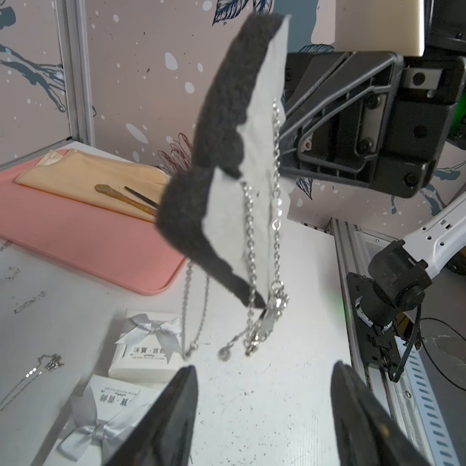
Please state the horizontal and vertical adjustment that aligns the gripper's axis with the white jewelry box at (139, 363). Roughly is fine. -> Left 14 cm and down 17 cm.
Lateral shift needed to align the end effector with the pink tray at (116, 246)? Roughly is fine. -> Left 25 cm.
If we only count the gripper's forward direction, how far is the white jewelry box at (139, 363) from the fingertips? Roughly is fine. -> 14 cm.
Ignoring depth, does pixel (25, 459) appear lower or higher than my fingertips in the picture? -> Lower.
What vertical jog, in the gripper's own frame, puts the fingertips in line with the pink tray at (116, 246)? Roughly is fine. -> Down 14 cm.
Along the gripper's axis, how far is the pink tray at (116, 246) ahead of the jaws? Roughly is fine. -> 33 cm.
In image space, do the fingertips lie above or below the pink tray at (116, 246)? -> Below.
